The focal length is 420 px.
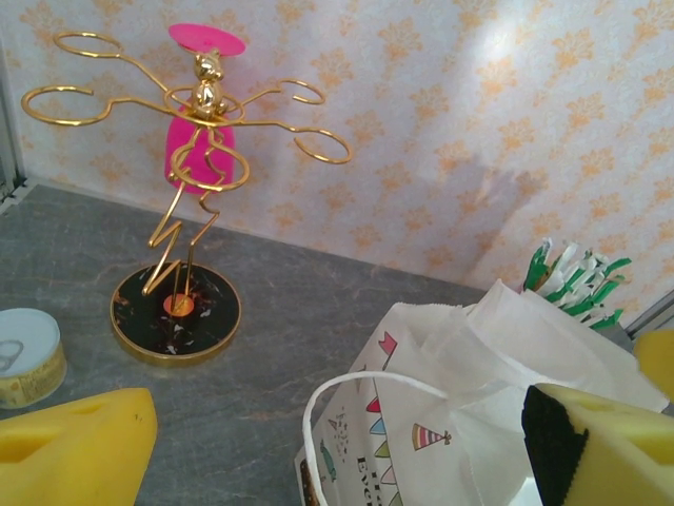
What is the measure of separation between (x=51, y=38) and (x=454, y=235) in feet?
2.150

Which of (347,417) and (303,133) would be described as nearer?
(347,417)

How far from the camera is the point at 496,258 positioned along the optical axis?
760 millimetres

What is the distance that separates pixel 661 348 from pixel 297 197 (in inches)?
22.15

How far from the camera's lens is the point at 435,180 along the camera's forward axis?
2.155 ft

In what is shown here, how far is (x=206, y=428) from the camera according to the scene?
0.443 meters

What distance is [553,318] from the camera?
271 millimetres

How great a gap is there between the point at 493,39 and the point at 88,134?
58.0cm

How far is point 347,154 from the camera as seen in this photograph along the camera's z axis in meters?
0.626

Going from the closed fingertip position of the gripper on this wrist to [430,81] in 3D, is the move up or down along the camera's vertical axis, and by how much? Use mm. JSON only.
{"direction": "up", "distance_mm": 268}

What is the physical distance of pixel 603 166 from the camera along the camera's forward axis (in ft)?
2.088

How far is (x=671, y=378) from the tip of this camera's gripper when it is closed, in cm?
14.3

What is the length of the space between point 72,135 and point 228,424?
0.479 m

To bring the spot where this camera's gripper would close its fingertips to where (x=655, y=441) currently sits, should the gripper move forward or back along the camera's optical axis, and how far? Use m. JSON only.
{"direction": "back", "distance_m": 0.024}

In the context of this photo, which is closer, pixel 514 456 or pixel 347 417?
pixel 514 456

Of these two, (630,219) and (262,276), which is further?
(630,219)

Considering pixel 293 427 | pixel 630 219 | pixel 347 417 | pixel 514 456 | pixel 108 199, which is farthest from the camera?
pixel 630 219

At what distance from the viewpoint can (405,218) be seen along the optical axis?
2.310ft

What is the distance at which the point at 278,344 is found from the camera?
550mm

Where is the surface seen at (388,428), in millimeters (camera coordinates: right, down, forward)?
(37, 113, 268)

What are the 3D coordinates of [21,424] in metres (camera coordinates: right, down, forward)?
(-0.056, 0.031, 0.075)

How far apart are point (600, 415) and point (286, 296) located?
55.6 centimetres

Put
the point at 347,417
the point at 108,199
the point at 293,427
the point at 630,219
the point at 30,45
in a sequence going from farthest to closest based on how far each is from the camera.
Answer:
the point at 630,219
the point at 108,199
the point at 30,45
the point at 293,427
the point at 347,417

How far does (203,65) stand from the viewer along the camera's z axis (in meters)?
0.320

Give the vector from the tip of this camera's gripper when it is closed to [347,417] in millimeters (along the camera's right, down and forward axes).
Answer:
(11, 94, 231)

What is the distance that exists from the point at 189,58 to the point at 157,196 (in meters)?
0.232

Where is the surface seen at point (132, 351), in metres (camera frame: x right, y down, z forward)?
(-0.227, 0.111, 0.469)
